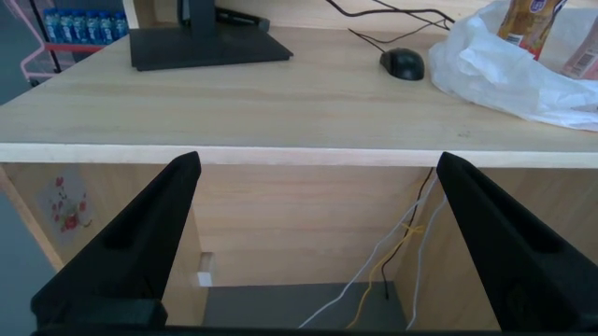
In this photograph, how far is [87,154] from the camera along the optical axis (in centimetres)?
28.1

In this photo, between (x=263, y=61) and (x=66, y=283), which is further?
(x=263, y=61)

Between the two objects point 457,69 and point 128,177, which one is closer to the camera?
point 457,69

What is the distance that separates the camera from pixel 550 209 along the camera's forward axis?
1.814ft

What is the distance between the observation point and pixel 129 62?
424 millimetres

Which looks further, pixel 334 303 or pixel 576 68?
pixel 334 303

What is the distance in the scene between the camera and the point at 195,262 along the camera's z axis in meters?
0.983

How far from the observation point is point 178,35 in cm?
47.1

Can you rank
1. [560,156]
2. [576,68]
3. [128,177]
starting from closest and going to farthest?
[560,156], [576,68], [128,177]

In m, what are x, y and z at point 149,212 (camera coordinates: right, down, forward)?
(-0.044, 0.011, 0.092)

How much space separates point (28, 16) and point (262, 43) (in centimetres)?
186.2

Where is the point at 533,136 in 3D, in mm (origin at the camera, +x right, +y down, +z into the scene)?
(249, -41, 316)

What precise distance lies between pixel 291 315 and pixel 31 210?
0.941 metres

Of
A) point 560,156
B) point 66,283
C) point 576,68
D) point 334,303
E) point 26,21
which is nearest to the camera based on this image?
point 66,283

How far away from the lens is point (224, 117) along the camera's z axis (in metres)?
0.321

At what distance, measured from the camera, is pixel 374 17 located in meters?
0.637

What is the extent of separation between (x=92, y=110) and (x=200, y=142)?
13.7 centimetres

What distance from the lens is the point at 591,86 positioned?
28.2cm

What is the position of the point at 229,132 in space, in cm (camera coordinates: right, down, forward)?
(-6.5, -4.2, 29.9)

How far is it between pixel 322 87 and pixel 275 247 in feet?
2.530

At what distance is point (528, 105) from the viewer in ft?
1.059

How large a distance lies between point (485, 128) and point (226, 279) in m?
1.071

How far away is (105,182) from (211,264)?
70.0cm
